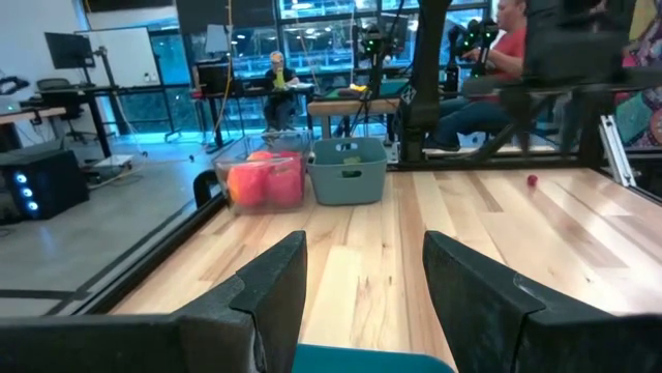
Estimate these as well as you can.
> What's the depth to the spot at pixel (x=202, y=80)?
Close to 386.2 centimeters.
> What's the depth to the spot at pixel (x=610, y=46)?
Close to 28.8 centimeters.
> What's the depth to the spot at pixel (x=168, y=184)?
Close to 346.2 centimeters.
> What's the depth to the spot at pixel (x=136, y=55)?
Close to 456.5 centimeters.
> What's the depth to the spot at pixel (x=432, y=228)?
Close to 49.8 centimeters.
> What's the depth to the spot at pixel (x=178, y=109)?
Close to 479.0 centimeters.
